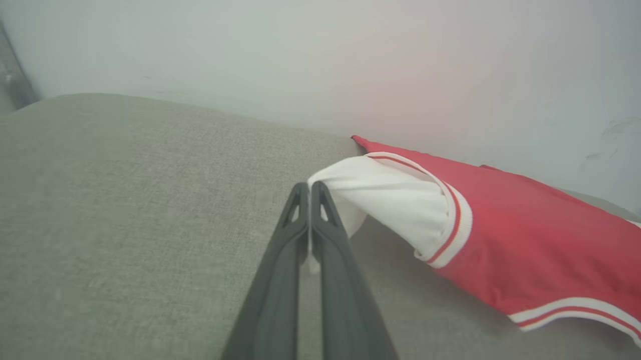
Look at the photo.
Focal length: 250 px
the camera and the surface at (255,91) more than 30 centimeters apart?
Yes
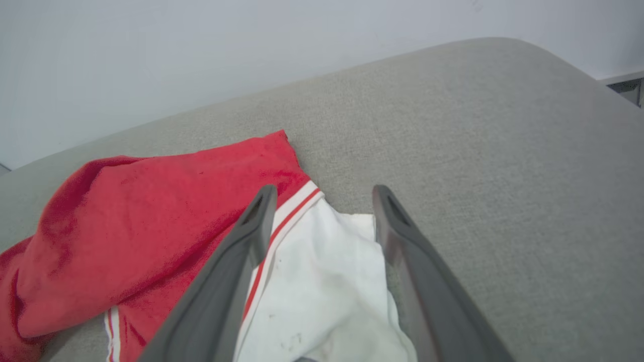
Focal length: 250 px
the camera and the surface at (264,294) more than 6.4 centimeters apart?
Yes
